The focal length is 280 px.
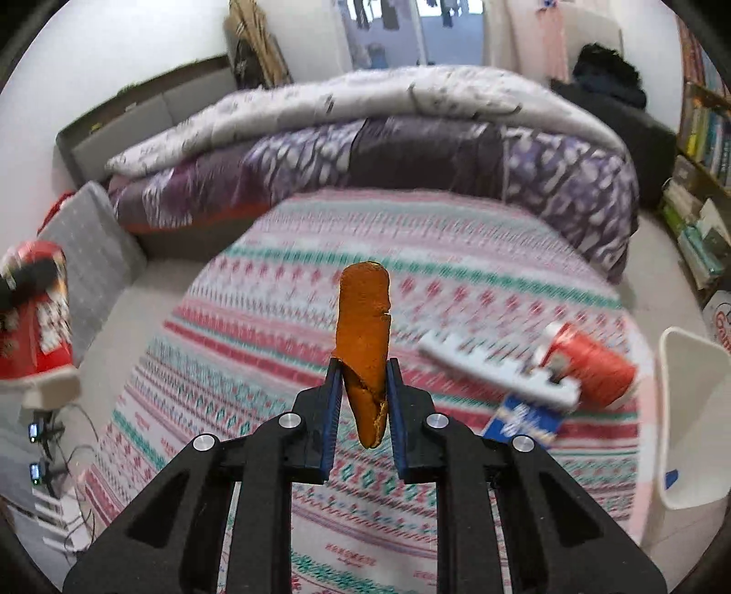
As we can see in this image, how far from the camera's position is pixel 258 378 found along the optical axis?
26.6 cm

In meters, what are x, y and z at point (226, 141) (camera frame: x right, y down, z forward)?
(-0.389, -0.439, 0.628)

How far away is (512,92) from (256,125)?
615 mm

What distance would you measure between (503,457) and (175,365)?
36.2 centimetres

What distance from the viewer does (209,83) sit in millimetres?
1373

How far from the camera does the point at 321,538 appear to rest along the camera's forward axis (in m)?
0.16

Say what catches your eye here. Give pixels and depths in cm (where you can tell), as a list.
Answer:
- white notched strip [494,368]: 20.8 cm
- red paper cup [589,365]: 16.6 cm
- blue packet [526,421]: 17.9 cm
- white bin [690,411]

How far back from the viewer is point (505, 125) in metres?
0.38

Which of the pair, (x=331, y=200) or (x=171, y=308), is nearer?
(x=331, y=200)

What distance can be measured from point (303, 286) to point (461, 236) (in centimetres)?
21.0

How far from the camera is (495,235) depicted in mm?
339

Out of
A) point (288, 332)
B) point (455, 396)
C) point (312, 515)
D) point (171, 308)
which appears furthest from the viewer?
point (171, 308)

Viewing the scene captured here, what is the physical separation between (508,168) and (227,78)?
2.32m

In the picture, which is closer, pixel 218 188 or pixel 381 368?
pixel 381 368

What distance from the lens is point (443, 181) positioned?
0.42 m

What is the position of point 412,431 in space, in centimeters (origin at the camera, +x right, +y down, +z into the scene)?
(1.3, 3.8, 7.4)

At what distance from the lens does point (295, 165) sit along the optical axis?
0.50 m

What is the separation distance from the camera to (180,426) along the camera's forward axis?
0.24 m
